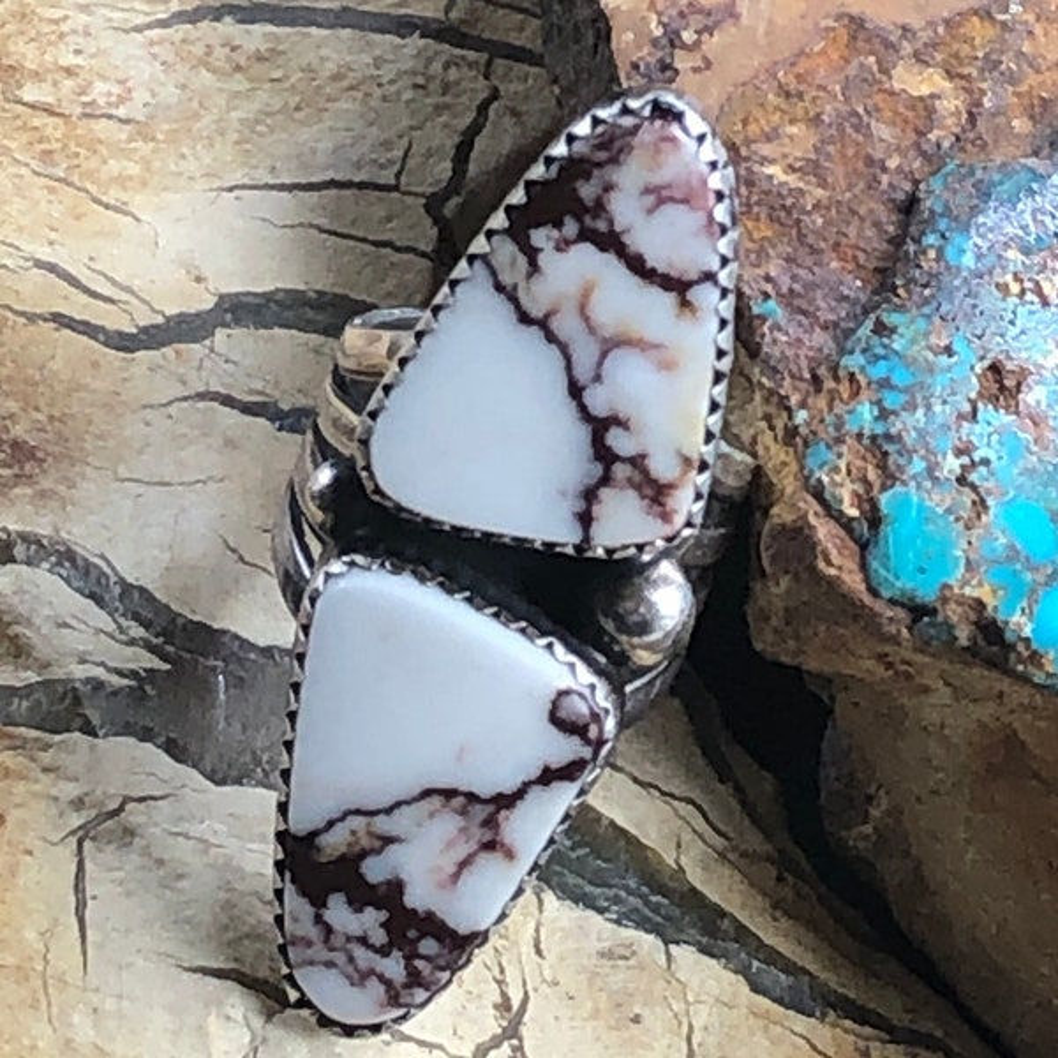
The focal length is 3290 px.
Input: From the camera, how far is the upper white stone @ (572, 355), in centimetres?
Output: Somewhere near 14.8 centimetres.
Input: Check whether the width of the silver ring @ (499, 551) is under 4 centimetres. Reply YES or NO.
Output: YES
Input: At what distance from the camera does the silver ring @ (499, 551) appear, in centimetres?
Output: 15.3 centimetres, roughly.
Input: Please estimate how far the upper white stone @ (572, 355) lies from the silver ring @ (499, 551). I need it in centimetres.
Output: The distance is about 1.1 centimetres.
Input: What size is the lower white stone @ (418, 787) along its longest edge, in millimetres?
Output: I'd say 20 millimetres.
